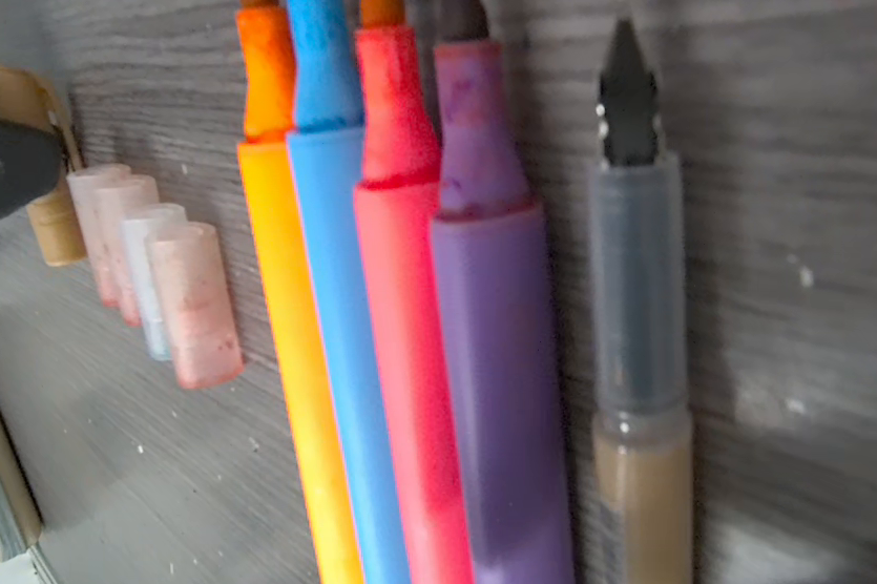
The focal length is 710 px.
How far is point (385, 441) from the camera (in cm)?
11.7
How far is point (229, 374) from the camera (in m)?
0.176
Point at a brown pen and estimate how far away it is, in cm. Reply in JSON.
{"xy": [641, 511], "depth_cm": 8.2}
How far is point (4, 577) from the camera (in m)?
0.677
